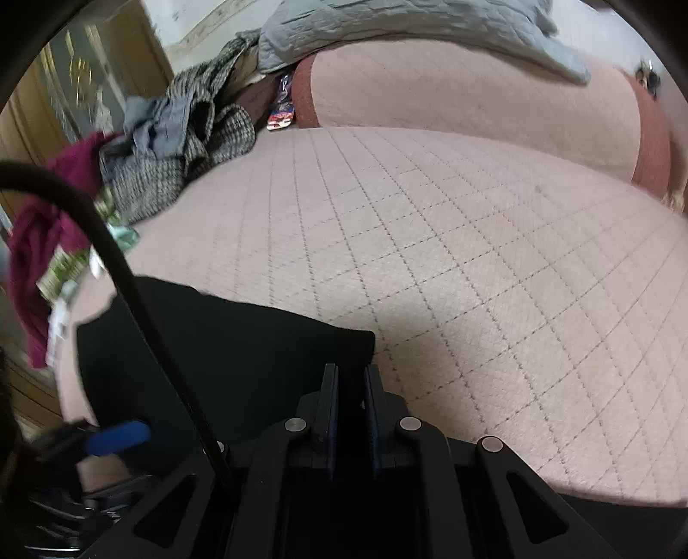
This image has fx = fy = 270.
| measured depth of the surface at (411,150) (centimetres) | 28.7 |
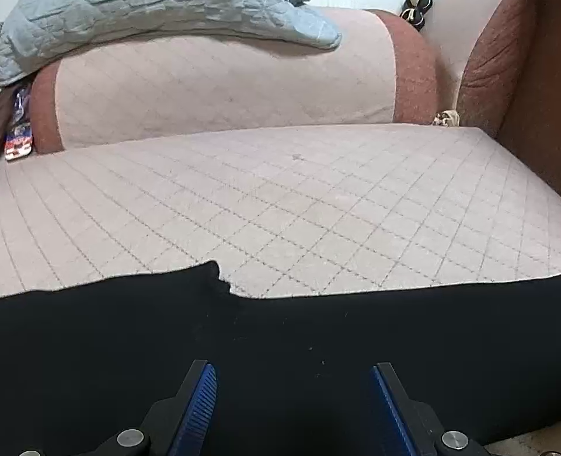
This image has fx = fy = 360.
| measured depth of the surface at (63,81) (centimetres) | 54.7 |
